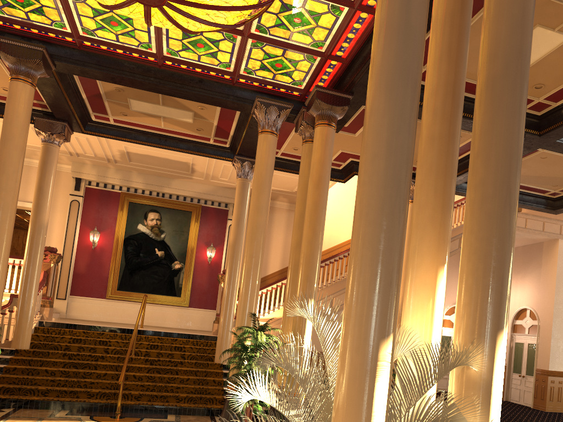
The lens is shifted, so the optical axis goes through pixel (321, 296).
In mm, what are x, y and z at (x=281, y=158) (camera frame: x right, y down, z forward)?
(-999, -3501, 12154)

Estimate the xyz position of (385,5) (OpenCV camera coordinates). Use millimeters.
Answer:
(404, -1882, 3091)

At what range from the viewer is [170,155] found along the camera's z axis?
13.2m

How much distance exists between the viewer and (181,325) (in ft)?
51.6

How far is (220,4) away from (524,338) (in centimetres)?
1509

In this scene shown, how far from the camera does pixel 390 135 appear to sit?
298 centimetres

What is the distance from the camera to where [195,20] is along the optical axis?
19.6 ft

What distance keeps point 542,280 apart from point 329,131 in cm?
1156

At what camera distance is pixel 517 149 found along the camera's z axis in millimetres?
3246

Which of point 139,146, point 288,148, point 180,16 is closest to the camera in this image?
point 180,16

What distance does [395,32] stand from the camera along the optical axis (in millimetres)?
3032

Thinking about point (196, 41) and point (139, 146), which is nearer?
point (196, 41)

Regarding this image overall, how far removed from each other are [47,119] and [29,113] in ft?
10.2

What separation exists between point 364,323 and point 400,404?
26.6 inches

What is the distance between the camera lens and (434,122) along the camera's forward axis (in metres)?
4.07

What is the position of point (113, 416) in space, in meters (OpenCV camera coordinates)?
(-3.76, 2.23, 8.81)

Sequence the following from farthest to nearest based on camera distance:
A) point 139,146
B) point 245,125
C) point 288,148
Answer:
point 139,146 → point 288,148 → point 245,125

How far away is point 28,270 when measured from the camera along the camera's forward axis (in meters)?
10.2

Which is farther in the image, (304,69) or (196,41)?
(304,69)

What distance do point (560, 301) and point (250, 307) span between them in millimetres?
11901

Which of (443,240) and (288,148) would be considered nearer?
(443,240)

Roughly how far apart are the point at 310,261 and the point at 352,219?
410 inches

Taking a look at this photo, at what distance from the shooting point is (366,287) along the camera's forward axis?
293 centimetres
